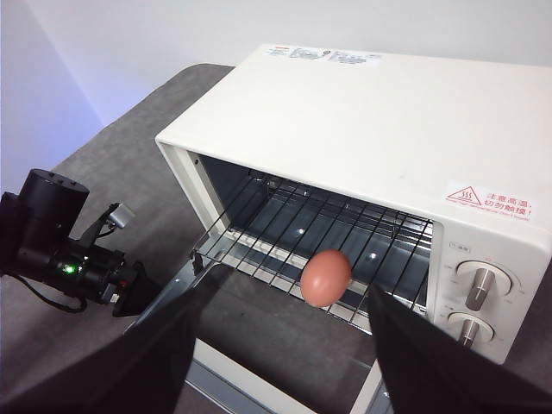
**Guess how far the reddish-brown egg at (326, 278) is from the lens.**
Roughly 37.5 cm.

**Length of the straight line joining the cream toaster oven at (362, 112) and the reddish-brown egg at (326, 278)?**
Roughly 16.0 cm.

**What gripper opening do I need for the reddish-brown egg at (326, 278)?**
Roughly 4.4 cm.

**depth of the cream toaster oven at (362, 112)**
Roughly 35.9 cm.

